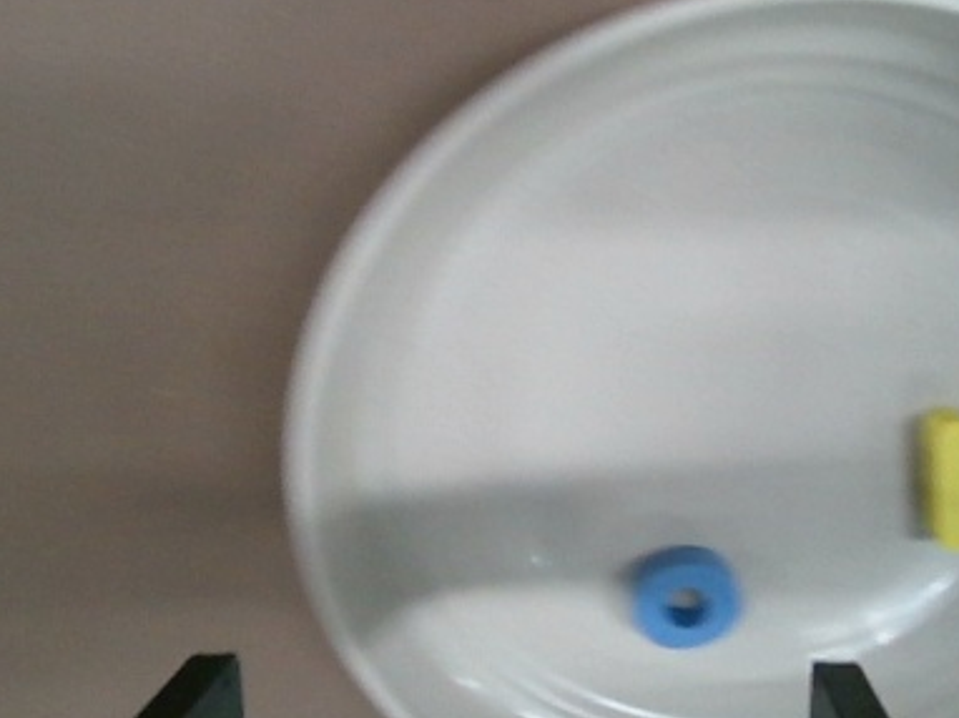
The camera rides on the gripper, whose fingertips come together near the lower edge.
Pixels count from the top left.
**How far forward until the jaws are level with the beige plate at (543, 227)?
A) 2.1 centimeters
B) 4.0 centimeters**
B)

